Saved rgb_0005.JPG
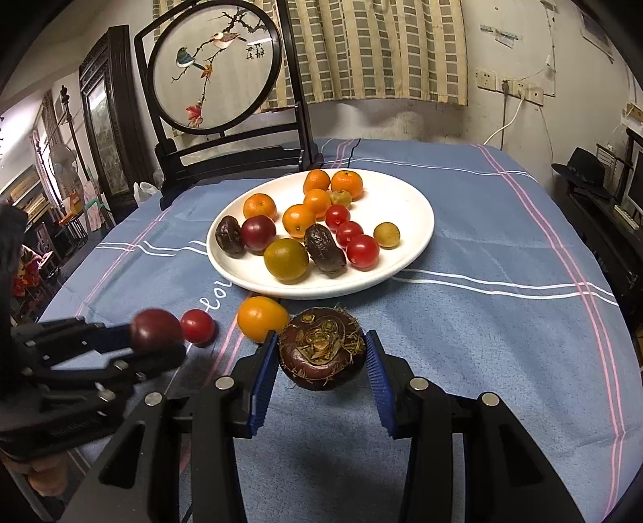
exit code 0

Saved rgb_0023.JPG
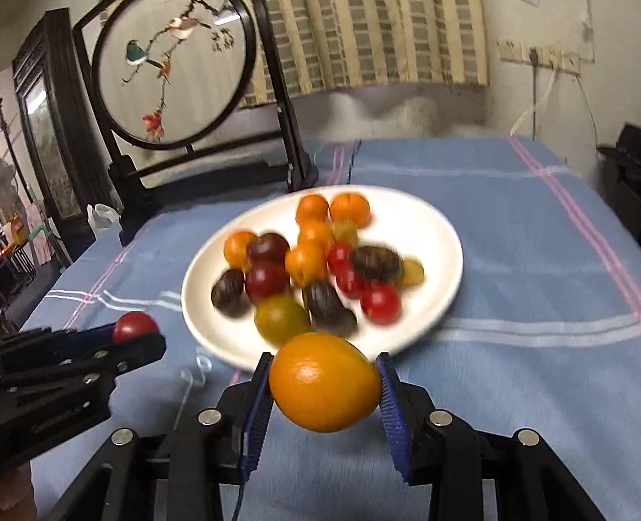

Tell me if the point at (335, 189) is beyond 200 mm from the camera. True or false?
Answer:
true
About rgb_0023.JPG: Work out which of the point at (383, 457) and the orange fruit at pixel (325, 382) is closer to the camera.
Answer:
the orange fruit at pixel (325, 382)
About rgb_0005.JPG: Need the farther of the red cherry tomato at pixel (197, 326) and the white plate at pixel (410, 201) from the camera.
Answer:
the white plate
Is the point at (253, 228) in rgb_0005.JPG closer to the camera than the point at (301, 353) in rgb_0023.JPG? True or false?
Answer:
false
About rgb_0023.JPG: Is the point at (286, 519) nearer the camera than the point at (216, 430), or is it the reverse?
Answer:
the point at (216, 430)
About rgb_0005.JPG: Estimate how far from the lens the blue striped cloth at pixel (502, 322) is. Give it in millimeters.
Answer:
167 mm
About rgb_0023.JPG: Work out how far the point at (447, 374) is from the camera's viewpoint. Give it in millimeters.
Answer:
182 mm
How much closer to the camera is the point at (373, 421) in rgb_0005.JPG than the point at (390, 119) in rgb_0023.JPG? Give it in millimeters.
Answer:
851 mm
